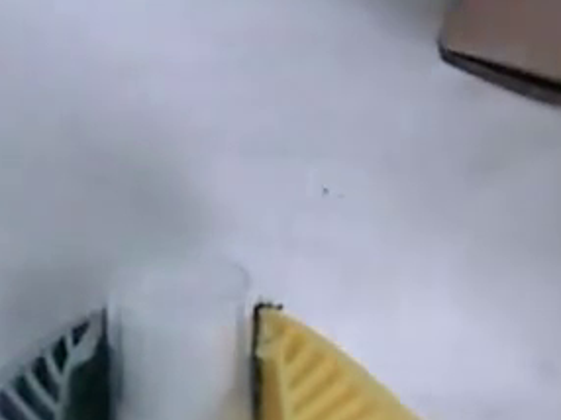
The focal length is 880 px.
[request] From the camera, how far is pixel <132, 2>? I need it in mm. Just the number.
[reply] 130
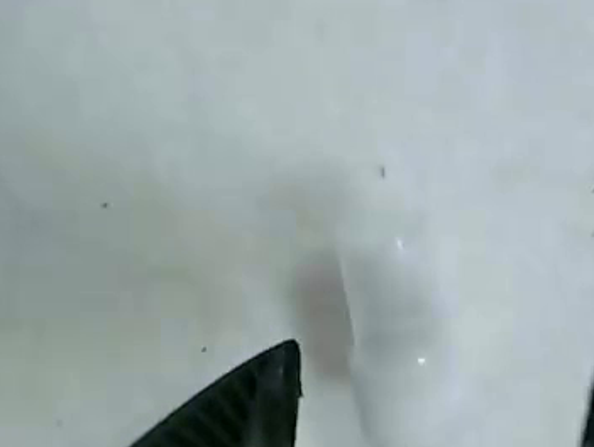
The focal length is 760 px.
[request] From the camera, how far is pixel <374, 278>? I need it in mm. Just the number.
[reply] 169
